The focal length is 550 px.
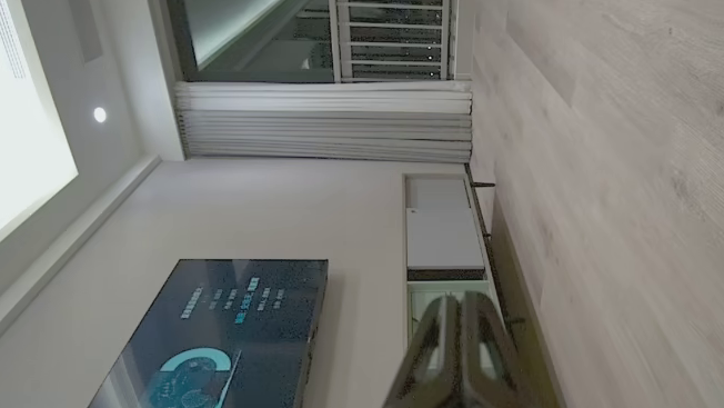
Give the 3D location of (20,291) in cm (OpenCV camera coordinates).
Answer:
(-167.8, 44.4, 303.7)

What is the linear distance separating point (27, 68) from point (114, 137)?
2.704 feet

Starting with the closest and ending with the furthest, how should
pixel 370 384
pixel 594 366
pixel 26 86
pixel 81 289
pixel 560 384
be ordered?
pixel 594 366 < pixel 560 384 < pixel 370 384 < pixel 81 289 < pixel 26 86

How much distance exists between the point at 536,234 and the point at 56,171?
3.142 m

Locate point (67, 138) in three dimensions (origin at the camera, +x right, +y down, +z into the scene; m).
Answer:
(-1.834, -0.406, 3.850)

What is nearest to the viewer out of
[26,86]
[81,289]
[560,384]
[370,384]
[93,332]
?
[560,384]

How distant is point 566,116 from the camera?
166.8cm

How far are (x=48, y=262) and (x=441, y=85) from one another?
2.753 meters

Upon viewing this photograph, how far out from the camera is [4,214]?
135.04 inches

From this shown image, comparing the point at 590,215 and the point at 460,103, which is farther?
the point at 460,103

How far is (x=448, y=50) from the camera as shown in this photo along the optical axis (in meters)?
4.366

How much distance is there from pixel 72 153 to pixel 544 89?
3108 mm

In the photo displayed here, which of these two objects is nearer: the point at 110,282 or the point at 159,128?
the point at 110,282

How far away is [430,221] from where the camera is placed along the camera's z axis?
2556mm

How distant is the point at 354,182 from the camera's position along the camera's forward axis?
4.021 metres

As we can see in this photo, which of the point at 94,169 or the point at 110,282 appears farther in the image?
the point at 94,169

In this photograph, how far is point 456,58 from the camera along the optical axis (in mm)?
4315

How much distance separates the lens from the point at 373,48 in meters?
4.494

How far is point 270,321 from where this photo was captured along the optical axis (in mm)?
2453

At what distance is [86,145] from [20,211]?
28.18 inches

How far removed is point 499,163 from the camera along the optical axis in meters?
2.946

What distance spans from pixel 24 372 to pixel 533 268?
214.0cm

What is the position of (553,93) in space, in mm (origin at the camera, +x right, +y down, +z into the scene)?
(658, -378, 1843)
